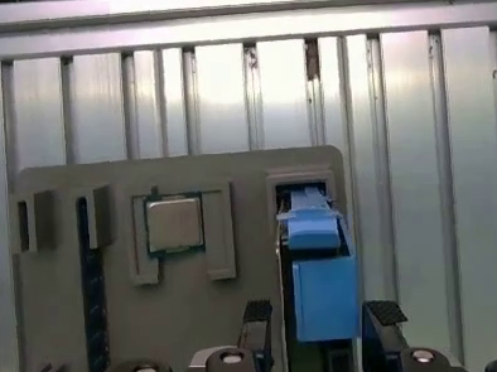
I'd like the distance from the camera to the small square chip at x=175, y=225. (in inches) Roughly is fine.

approximately 12 in

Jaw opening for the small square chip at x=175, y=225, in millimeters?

approximately 32 mm

